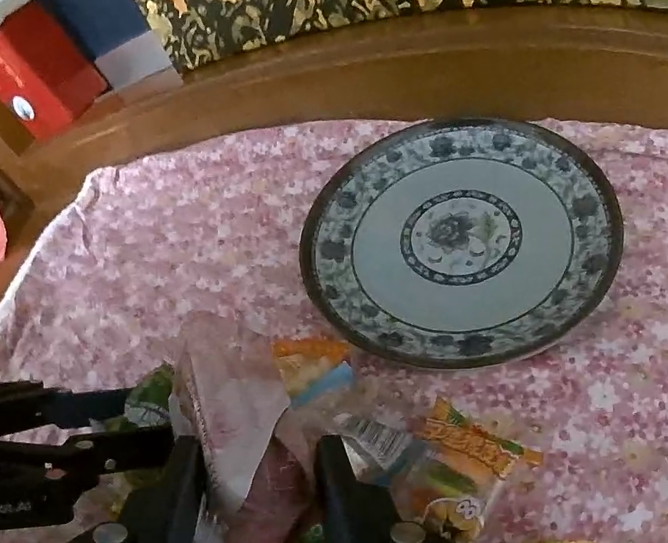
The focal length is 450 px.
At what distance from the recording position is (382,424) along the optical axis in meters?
0.170

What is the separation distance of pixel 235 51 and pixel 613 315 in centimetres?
35.0

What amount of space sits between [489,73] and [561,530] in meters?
0.244

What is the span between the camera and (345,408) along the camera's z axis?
6.93 inches

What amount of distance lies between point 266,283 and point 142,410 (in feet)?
0.357

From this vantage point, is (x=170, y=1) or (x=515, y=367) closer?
(x=515, y=367)

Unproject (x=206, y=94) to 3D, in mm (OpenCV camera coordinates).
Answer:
(-104, -156, 358)

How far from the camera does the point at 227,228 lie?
0.319 metres

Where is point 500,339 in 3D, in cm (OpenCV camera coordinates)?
(7.4, 2.8, 18.9)

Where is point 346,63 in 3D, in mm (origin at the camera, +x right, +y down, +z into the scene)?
(13, -143, 288)

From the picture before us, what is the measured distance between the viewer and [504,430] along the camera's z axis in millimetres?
164

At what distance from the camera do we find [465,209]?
0.250m

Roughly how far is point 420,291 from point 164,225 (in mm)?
238

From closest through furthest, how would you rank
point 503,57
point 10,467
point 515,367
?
1. point 10,467
2. point 515,367
3. point 503,57

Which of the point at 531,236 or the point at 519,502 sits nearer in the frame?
the point at 519,502

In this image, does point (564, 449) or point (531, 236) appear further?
point (531, 236)

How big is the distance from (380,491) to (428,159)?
23.3 centimetres

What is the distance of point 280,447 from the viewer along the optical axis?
4.16 inches

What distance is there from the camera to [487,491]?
0.132 metres

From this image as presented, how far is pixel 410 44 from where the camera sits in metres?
0.264

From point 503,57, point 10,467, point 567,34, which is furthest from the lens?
point 503,57

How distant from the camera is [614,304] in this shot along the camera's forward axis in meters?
0.182
